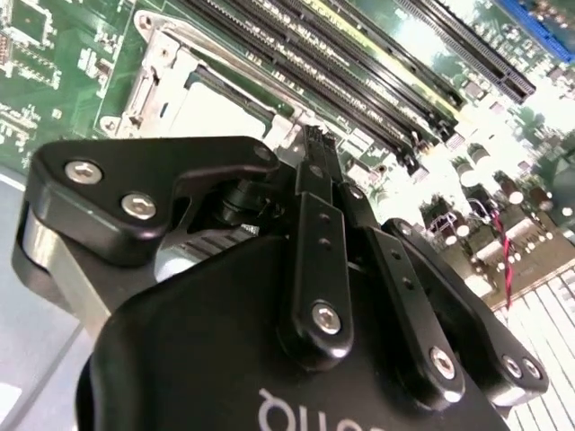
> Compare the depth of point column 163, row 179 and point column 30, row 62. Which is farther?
Point column 30, row 62
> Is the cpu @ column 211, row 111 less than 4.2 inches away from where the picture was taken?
No
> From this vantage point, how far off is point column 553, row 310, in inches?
6.2 inches
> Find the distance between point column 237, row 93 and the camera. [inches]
6.4 inches
